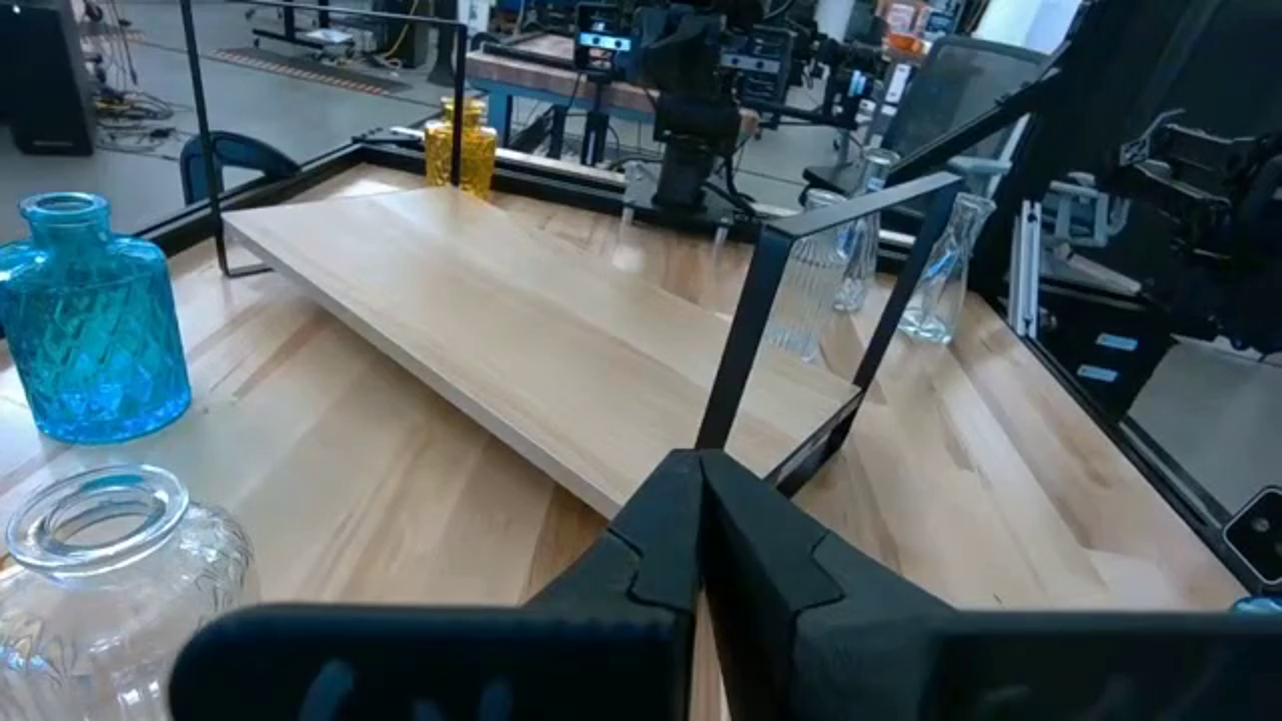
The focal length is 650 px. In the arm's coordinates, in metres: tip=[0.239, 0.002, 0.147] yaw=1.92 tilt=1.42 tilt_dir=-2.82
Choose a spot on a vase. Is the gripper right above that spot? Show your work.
Vase: pixel (87, 293)
Spot straight below the gripper: below the image
Error right in the image ≈ -0.242 m
Error up in the image ≈ 0.172 m
Image right, in the arm's axes = (cos(yaw), sin(yaw)) = (cos(1.92), sin(1.92)) = (-0.342, 0.940)
Image up, in the arm's axes = (-sin(yaw), cos(yaw)) = (-0.940, -0.342)
Move = error right × image right + error up × image up = -0.242 × (-0.342, 0.940) + 0.172 × (-0.940, -0.342) = (-0.079, -0.286) m
New position = tip + move = (0.239, 0.002) + (-0.079, -0.286) = (0.160, -0.284) m
Distance to move = √((-0.079)² + (-0.286)²) = 0.297 m
Lined up (within 0.02 m)? 0.297 ≥ 0.02, so no
